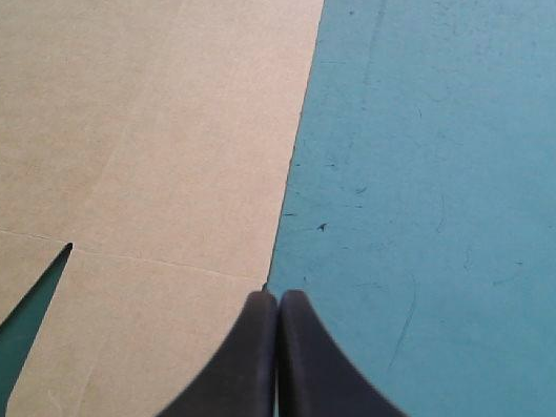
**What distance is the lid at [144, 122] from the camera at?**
That's 12.2 inches.

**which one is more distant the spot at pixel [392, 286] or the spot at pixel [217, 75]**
My answer is the spot at pixel [217, 75].

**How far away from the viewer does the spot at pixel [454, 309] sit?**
It's roughly 10.2 inches from the lens.

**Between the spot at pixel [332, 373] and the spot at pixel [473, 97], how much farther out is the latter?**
The gap is 10.0 inches.

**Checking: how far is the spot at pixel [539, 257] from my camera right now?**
Roughly 11.0 inches from the viewpoint.

